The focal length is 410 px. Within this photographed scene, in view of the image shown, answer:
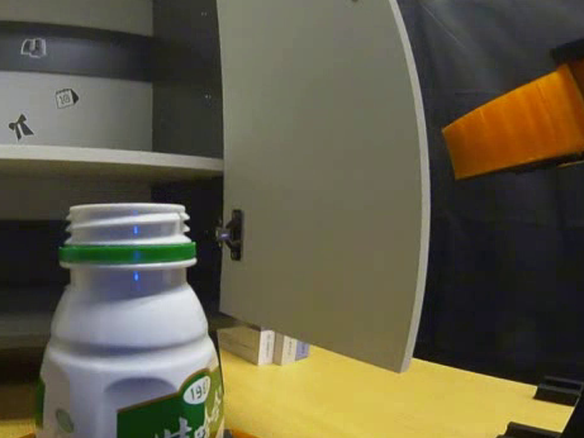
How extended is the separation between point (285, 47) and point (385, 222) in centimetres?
23.5

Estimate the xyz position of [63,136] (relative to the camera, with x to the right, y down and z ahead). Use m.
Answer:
(-0.377, -0.171, 0.601)

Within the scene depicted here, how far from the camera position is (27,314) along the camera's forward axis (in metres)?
0.380

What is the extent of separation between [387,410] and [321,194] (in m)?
0.338

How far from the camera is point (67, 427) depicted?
7.8cm

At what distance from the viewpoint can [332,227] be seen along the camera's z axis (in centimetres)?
36.7

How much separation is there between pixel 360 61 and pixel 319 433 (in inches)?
17.13

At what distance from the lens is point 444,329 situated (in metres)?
1.084

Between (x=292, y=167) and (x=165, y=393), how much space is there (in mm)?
339

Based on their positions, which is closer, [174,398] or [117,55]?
[174,398]

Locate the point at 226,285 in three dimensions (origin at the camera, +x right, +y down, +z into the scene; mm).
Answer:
(-76, 89, 472)

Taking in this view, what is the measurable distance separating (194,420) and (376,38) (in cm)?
34.7

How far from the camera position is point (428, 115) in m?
1.139

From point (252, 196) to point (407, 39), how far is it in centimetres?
25.3

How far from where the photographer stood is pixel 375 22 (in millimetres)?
320

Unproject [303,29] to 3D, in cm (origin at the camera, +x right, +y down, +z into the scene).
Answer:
(3.0, -22.0, 38.7)

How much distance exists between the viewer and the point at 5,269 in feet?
1.677

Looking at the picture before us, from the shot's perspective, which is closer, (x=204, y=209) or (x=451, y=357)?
(x=204, y=209)

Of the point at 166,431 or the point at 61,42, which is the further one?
the point at 61,42

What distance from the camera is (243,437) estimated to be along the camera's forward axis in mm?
122

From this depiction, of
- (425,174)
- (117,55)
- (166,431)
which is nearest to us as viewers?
(166,431)

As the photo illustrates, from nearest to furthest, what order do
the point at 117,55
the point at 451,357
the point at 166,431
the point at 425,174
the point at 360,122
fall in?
the point at 166,431 < the point at 425,174 < the point at 360,122 < the point at 117,55 < the point at 451,357

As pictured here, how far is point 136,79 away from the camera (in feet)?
2.267
